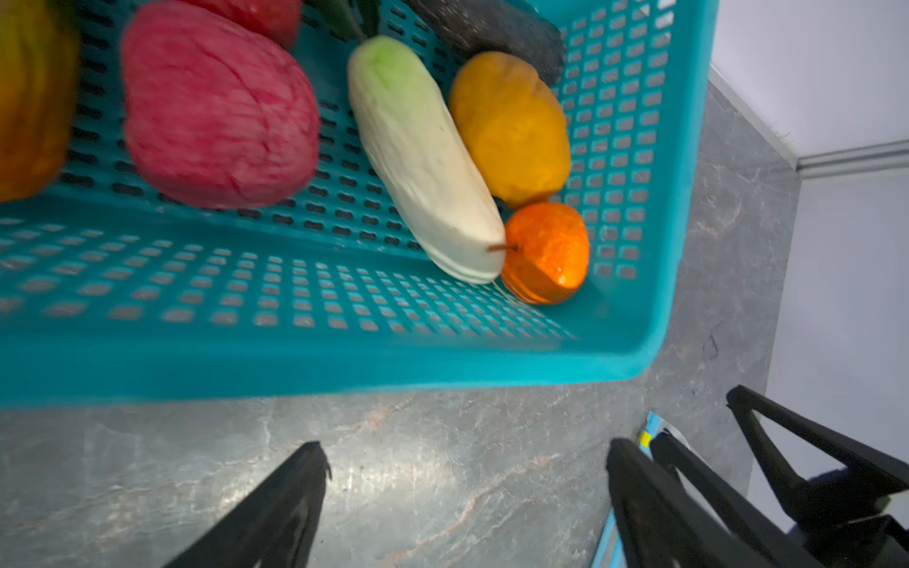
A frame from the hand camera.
**For a person standing opposite the camera and facing it, which side of the red fruit @ [217, 108] is the yellow mango @ [512, 128] on from their point of view, left or right?**
Left.

**If the only one of the white radish @ [423, 157] and the red fruit @ [217, 108] left unmoved is the one nearest the lens, is the white radish @ [423, 157] left unmoved?**
No.

**If you rotated the image a full 360 degrees, which side of the red fruit @ [217, 108] would the white radish @ [423, 157] be on, left or right?**
Right.

**Of the statements the white radish @ [423, 157] is nearer or the red fruit @ [217, 108] is nearer, regarding closeness to the lens, which one is an error?**
The white radish is nearer.

